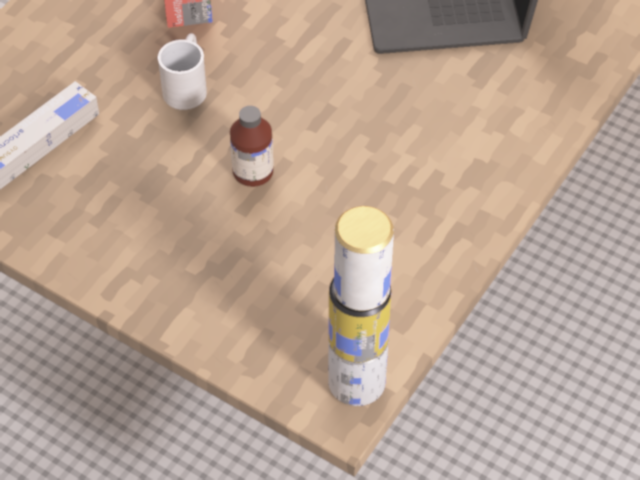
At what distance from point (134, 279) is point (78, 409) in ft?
2.109

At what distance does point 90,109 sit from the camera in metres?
2.219

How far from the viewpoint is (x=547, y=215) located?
289.0 centimetres

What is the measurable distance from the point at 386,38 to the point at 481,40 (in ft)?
0.474

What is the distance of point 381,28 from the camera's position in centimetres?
233.0

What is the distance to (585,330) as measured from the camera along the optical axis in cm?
273.8

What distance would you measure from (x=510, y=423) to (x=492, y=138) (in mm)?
624

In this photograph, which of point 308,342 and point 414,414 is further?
point 414,414

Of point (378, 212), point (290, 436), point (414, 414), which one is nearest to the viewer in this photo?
point (378, 212)

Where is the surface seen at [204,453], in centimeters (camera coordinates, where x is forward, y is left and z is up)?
(259.2, 19.7, -36.3)

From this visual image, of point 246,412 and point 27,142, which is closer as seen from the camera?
point 246,412

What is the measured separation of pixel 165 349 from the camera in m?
2.004

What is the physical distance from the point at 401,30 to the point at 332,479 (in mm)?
768

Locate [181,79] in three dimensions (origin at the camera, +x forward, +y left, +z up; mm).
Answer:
(2196, 200, 231)

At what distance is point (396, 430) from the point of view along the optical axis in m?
2.618

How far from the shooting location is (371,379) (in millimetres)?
1903

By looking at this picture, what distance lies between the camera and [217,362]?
1992mm
